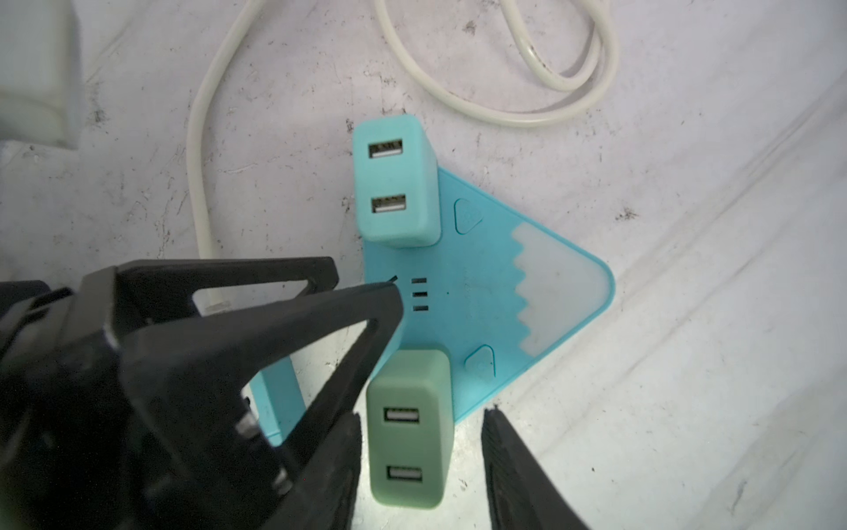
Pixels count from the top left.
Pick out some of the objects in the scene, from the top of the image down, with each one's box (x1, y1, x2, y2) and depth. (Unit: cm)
1. white cable: [374, 0, 619, 127]; 17.3 cm
2. white cable: [186, 0, 266, 312]; 18.0 cm
3. turquoise USB charger: [352, 115, 441, 248]; 10.2 cm
4. blue triangular plastic board: [364, 169, 615, 423]; 13.9 cm

